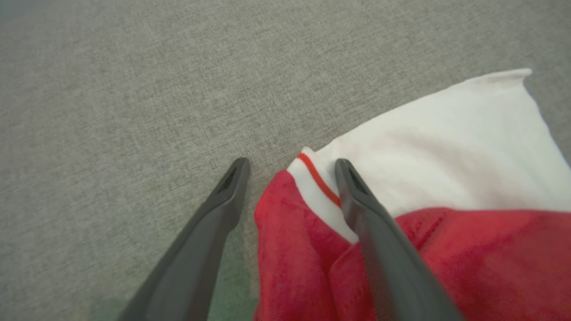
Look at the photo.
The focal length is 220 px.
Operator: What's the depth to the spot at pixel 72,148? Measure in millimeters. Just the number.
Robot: 100
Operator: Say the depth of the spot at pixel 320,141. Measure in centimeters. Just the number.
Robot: 10.2
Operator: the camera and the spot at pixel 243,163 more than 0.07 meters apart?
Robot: yes
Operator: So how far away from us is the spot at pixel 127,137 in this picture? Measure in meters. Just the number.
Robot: 0.102
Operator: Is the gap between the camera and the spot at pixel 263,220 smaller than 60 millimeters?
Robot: no
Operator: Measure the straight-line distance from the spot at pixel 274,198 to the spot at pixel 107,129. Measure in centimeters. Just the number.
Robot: 8.8
